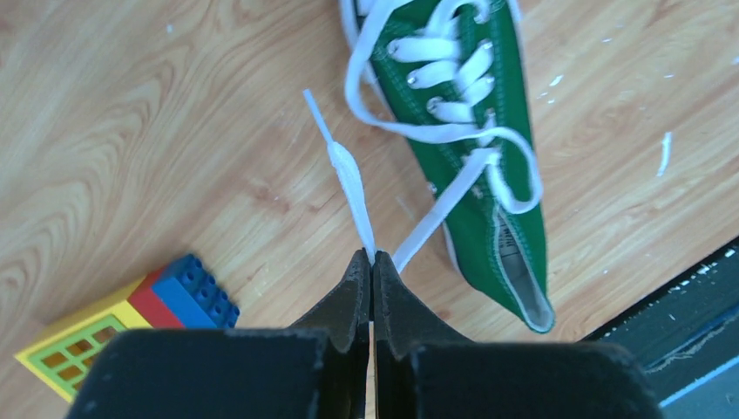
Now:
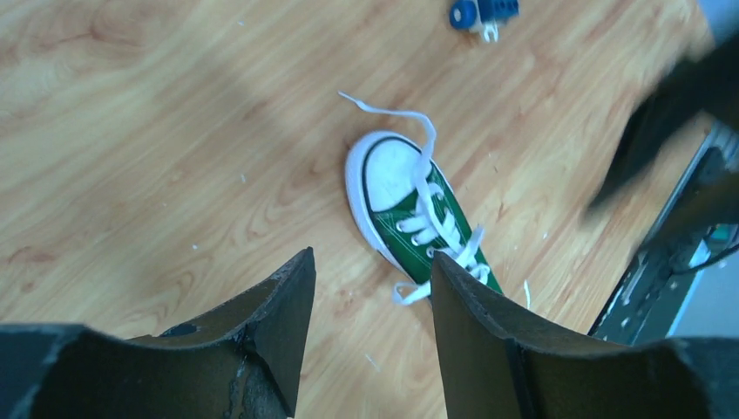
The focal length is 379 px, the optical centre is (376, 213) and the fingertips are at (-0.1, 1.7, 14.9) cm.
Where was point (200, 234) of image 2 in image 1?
[174, 9]
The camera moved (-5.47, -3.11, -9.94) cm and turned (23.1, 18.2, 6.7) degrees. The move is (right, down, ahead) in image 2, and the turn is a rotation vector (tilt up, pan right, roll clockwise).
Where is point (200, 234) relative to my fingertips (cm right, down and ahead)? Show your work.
Match in image 1: (174, 9)
Lens distortion: small
Without the rotation = (174, 9) rotated by (-23.1, -18.2, -6.7) degrees = (5, 186)
Disparity in x = 5 - 200 = -195 px
Pixels from centre = 5 - 376 = -371 px
Depth = (focal length × move right - pixels from centre × move ahead) / disparity = (379 × (-5.47) - (-371) × (-9.94)) / (-195) = (-2073.13 - 3687.74) / (-195) = -5760.87 / (-195) = 29.5 cm
Right of the camera = (x - centre x) × depth / focal length = (200 - 376) × 29.5 / 379 = -13.7 cm
Down from the camera = (y - centre y) × depth / focal length = (234 - 213) × 29.5 / 379 = 1.6 cm
From the fingertips = (right, down, depth) - fingertips = (-13.7, 1.6, 29.5) - (-0.1, 1.7, 14.9) = (-13.6, -0.1, 14.6) cm
Between the fingers? no
